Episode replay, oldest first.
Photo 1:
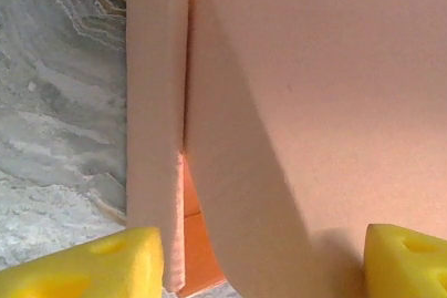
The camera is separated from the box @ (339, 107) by 5 in.
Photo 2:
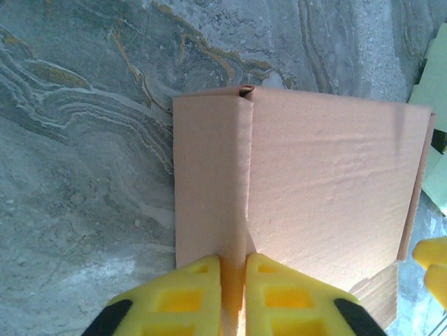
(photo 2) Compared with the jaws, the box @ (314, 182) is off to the right.
